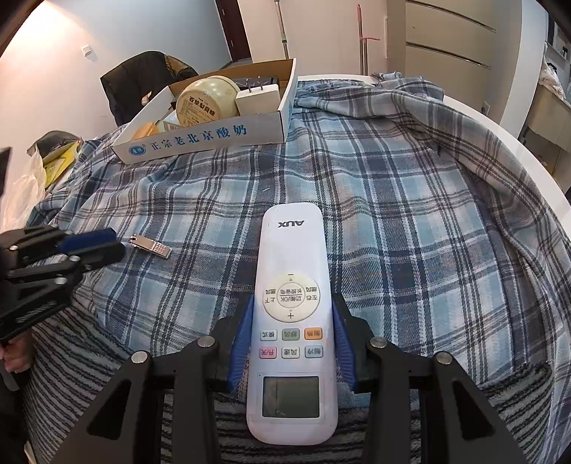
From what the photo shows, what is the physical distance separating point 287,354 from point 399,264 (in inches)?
3.48

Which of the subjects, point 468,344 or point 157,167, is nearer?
point 468,344

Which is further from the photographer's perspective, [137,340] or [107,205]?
[107,205]

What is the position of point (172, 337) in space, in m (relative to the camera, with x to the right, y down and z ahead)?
(-0.074, 0.068, 0.124)

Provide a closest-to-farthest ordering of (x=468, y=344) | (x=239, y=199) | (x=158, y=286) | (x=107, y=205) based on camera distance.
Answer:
(x=468, y=344), (x=158, y=286), (x=239, y=199), (x=107, y=205)

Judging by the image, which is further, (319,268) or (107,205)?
(107,205)

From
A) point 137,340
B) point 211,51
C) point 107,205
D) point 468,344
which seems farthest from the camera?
point 211,51

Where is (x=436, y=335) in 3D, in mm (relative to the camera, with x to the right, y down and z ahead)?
(88, 59, 102)

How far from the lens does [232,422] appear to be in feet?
0.28

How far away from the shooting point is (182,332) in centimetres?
12.7

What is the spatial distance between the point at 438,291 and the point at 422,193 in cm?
8.3

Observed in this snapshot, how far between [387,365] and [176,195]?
0.20 m

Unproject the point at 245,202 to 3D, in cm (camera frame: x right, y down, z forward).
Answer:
(-3.2, -2.4, 18.2)

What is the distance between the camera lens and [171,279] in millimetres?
151

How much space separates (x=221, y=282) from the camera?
0.14m

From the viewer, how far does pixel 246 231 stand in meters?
0.17

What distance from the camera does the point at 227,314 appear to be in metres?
0.13

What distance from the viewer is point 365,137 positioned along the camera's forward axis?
21.0 cm

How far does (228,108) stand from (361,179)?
149mm

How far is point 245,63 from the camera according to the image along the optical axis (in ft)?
9.93

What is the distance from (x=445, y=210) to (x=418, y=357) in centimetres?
12.8

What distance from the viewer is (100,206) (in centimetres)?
23.0

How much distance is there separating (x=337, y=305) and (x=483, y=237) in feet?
0.44
